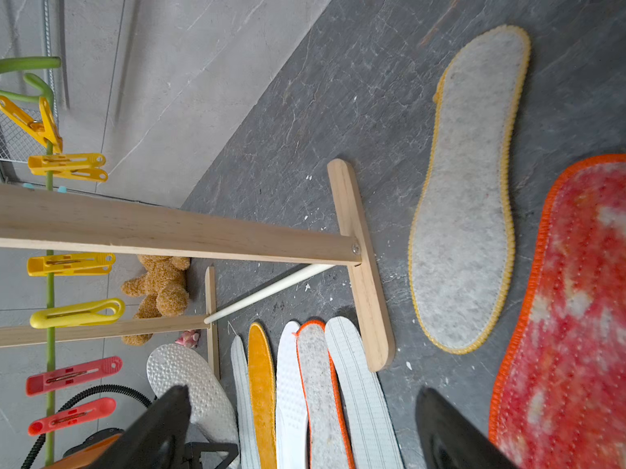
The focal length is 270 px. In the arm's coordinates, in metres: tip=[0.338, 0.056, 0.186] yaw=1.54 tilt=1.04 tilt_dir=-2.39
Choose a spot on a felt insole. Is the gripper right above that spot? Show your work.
Felt insole: pixel (462, 235)
Going straight down, the gripper lands at: (485, 348)
Gap right in the picture: about -0.003 m
Gap up in the picture: about 0.080 m
Picture right, in the arm's axes = (cos(yaw), sin(yaw)) = (cos(1.54), sin(1.54)) = (0.031, 1.000)
Picture up, in the arm's axes = (-sin(yaw), cos(yaw)) = (-1.000, 0.031)
Move = gap right * picture right + gap up * picture up = -0.003 * (0.031, 1.000) + 0.080 * (-1.000, 0.031) = (-0.080, -0.001) m
Goal = tip + move = (0.338, 0.056) + (-0.080, -0.001) = (0.258, 0.055) m
Distance to move = sqrt((-0.080)^2 + (-0.001)^2) = 0.080 m
Lined up (within 0.02 m)? 0.080 >= 0.02, so no
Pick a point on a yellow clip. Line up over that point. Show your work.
Yellow clip: pixel (78, 315)
Going straight down, the gripper lands at: (485, 348)
Gap right in the picture: about -0.179 m
Gap up in the picture: about 0.021 m
Picture right, in the arm's axes = (cos(yaw), sin(yaw)) = (cos(1.54), sin(1.54)) = (0.031, 1.000)
Picture up, in the arm's axes = (-sin(yaw), cos(yaw)) = (-1.000, 0.031)
Move = gap right * picture right + gap up * picture up = -0.179 * (0.031, 1.000) + 0.021 * (-1.000, 0.031) = (-0.027, -0.178) m
Goal = tip + move = (0.338, 0.056) + (-0.027, -0.178) = (0.311, -0.122) m
Distance to move = sqrt((-0.027)^2 + (-0.178)^2) = 0.180 m
Lined up before moving (within 0.02 m)? 0.180 >= 0.02, so no
